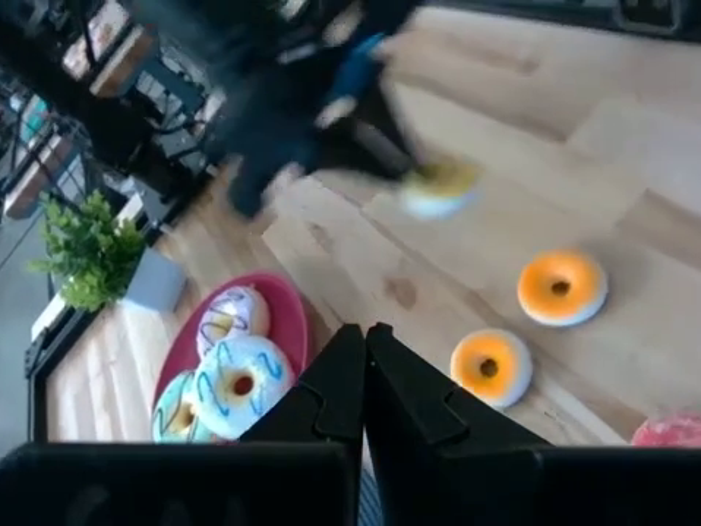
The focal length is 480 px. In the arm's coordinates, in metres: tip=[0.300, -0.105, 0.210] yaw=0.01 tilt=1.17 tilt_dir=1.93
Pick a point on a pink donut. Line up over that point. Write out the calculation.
Pink donut: pixel (684, 430)
Going straight down, the gripper lands at: (614, 514)
Offset right in the picture ~ 0.044 m
Offset up in the picture ~ 0.027 m
Picture right, in the arm's axes = (cos(yaw), sin(yaw)) = (cos(0.01), sin(0.01)) = (1.000, 0.010)
Picture up, in the arm's axes = (-sin(yaw), cos(yaw)) = (-0.010, 1.000)
Move = offset right * picture right + offset up * picture up = 0.044 * (1.000, 0.010) + 0.027 * (-0.010, 1.000) = (0.044, 0.027) m
Target = tip + move = (0.300, -0.105) + (0.044, 0.027) = (0.344, -0.078) m
Length of the move = sqrt(0.044**2 + 0.027**2) = 0.052 m
Lined up before moving (within 0.02 m)? 0.052 >= 0.02, so no
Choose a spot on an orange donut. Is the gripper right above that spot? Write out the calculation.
Orange donut: pixel (564, 279)
Going straight down, the gripper lands at: (614, 514)
Offset right in the picture ~ 0.022 m, ignoring height (the point only appears left of the landing spot because of the viewpoint)
Offset up in the picture ~ 0.123 m
Picture right, in the arm's axes = (cos(yaw), sin(yaw)) = (cos(0.01), sin(0.01)) = (1.000, 0.010)
Picture up, in the arm's axes = (-sin(yaw), cos(yaw)) = (-0.010, 1.000)
Move = offset right * picture right + offset up * picture up = 0.022 * (1.000, 0.010) + 0.123 * (-0.010, 1.000) = (0.021, 0.123) m
Target = tip + move = (0.300, -0.105) + (0.021, 0.123) = (0.321, 0.018) m
Length of the move = sqrt(0.021**2 + 0.123**2) = 0.125 m
Lined up (within 0.02 m)? 0.125 >= 0.02, so no
